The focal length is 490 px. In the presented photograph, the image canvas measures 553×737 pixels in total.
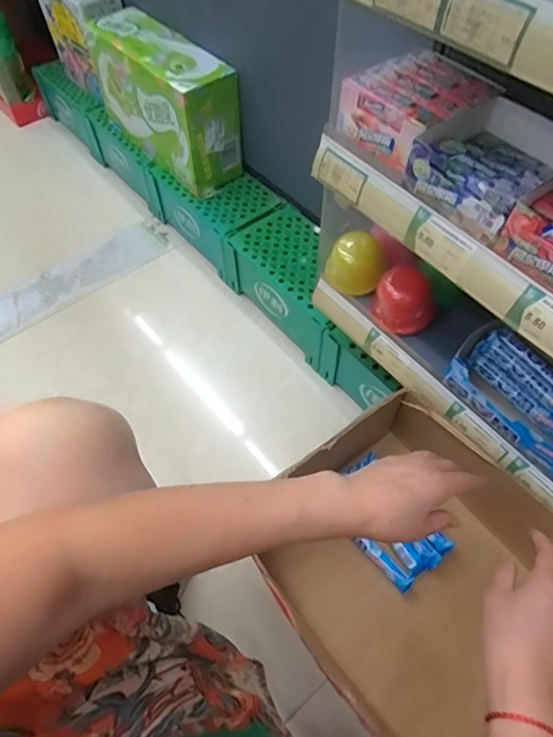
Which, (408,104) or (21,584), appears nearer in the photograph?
(21,584)

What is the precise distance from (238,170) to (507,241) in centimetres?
70.5

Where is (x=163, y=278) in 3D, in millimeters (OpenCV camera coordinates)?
(-236, -188, 1020)

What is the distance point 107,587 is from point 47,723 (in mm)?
144

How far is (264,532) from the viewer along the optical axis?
0.327 metres

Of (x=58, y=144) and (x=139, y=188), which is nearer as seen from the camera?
(x=139, y=188)

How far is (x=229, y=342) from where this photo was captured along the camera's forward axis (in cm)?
92.3

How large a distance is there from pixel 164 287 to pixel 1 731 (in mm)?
804

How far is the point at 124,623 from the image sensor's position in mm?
348

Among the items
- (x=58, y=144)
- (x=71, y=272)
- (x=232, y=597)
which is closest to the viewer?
(x=232, y=597)

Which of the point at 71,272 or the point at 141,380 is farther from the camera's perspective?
the point at 71,272

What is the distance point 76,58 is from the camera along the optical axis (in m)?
1.115

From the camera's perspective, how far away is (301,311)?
2.752 ft

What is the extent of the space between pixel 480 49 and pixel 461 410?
1.231ft

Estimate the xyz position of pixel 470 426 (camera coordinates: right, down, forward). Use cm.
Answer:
(23.4, 7.0, 58.3)

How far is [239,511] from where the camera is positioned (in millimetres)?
321

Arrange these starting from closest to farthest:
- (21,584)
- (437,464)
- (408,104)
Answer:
(21,584) < (437,464) < (408,104)

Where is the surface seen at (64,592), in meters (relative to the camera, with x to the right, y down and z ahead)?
(-0.117, 0.124, 0.265)

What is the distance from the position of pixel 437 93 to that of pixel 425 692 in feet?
2.113

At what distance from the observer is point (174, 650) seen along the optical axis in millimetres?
426

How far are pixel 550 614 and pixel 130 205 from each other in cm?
153.4

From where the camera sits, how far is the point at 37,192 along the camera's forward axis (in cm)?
152.9

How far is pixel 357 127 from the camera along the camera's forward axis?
508 millimetres
